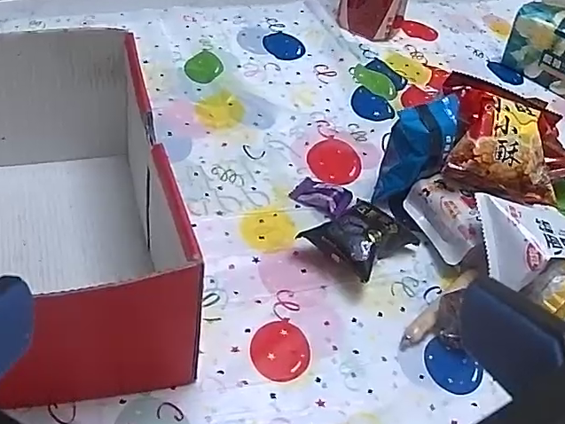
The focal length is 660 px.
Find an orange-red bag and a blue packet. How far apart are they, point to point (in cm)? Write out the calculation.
Orange-red bag: at (500, 145), depth ~ 45.3 cm
Blue packet: at (411, 145), depth ~ 45.7 cm
Offset across the image ~ 6.6 cm
Depth offset = 45.7 - 45.3 = 0.4 cm
Total distance = sqrt(offset across the image**2 + depth offset**2) = sqrt(6.6**2 + 0.4**2) = 6.6 cm
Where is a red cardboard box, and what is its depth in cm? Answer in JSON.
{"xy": [106, 323], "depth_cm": 28.9}
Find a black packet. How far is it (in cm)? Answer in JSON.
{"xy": [358, 234], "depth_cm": 42.0}
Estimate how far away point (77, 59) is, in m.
0.439
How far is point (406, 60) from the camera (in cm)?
66.3
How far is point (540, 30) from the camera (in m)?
0.633
